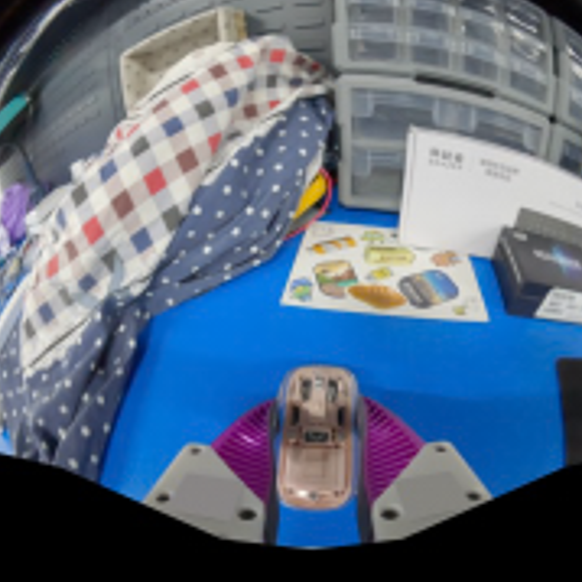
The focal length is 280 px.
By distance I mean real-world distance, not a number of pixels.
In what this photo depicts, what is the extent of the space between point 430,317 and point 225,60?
35.3 centimetres

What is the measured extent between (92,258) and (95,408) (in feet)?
0.438

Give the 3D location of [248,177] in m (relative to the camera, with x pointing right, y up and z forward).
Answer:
(-0.044, 0.115, 0.272)

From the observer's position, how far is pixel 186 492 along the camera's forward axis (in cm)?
6.9

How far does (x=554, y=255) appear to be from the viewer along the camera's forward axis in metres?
0.212

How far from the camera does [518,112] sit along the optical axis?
0.653 ft

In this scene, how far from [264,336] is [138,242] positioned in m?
0.150

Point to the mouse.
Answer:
(317, 427)

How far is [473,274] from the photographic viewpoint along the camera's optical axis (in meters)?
0.278

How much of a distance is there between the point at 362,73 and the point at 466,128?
140 mm

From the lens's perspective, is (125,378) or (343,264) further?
(343,264)

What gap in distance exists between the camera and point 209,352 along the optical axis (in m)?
0.252

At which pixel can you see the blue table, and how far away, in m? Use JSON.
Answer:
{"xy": [242, 346], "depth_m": 0.254}

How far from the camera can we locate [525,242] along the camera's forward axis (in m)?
0.231

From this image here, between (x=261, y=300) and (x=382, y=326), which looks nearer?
(x=382, y=326)

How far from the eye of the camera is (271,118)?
0.269 m

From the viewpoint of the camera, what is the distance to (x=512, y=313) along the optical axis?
229 millimetres

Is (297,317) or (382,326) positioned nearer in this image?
(382,326)

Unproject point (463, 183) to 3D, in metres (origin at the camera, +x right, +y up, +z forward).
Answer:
(0.179, 0.114, 0.244)
